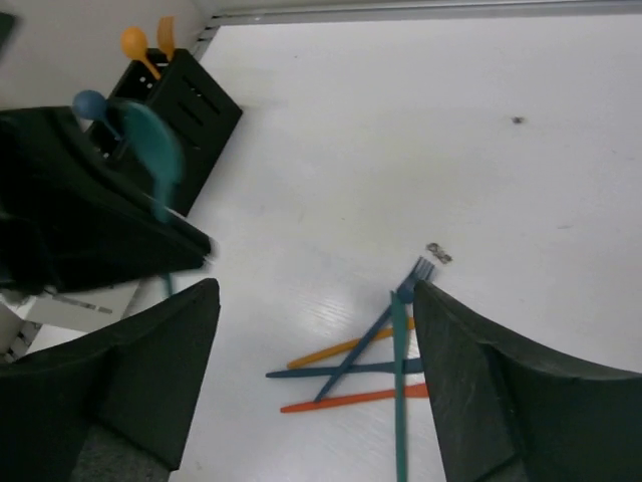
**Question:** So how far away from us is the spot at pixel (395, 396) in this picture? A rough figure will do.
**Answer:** Close to 14 inches.

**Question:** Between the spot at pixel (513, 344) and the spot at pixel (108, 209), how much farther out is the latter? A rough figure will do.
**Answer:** About 5 inches.

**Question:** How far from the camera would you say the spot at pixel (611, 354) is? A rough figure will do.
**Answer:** 12 inches from the camera.

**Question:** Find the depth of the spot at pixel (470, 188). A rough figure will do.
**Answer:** 16 inches from the camera.

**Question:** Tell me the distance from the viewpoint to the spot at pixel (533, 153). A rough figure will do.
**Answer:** Roughly 16 inches.

